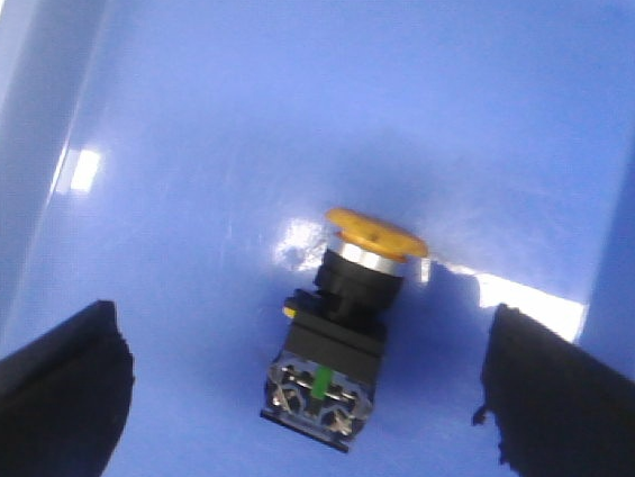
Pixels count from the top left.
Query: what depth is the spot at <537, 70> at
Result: 21.0 centimeters
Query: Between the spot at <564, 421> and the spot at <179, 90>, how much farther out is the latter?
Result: 13.9 centimeters
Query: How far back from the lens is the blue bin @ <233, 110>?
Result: 22.1 centimeters
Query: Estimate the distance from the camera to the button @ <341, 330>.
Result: 17.9 centimeters
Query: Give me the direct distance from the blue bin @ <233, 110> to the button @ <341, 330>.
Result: 10.0 centimeters
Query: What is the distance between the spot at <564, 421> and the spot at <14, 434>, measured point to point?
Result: 7.6 centimeters
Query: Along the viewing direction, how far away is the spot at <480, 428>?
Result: 21.3 centimeters
